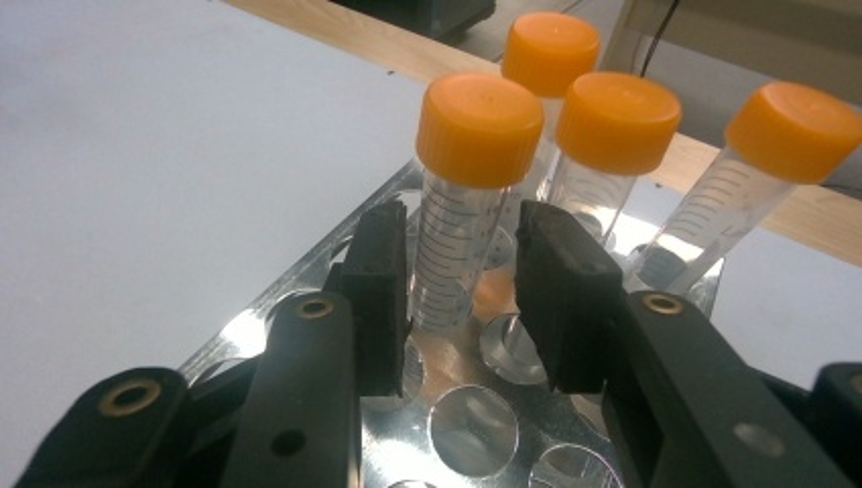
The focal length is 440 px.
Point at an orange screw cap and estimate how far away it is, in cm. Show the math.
Location: (621, 116)
Endpoints: (563, 105), (669, 141)
Span in pixels = sqrt((669 - 563)^2 + (141 - 105)^2) = 112 px
Real span ≈ 1.9 cm
Depth = focal length * real span / span in pixels = 440 * 1.9 / 112 = 7.5 cm
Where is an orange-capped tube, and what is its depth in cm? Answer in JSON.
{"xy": [480, 118], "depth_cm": 6.9}
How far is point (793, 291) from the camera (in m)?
0.223
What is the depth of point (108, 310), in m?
0.186
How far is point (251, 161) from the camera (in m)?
0.255
